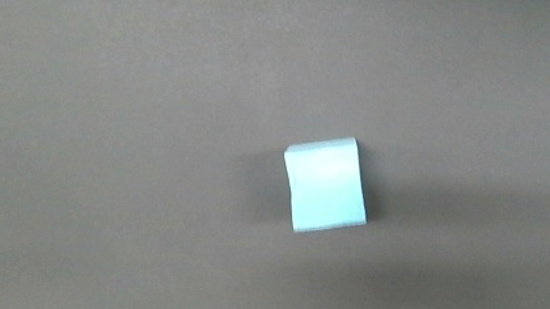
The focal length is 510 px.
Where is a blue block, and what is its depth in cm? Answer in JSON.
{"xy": [324, 174], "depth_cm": 39.9}
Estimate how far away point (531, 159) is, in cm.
45.0
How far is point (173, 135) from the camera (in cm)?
44.6
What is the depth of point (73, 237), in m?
0.46
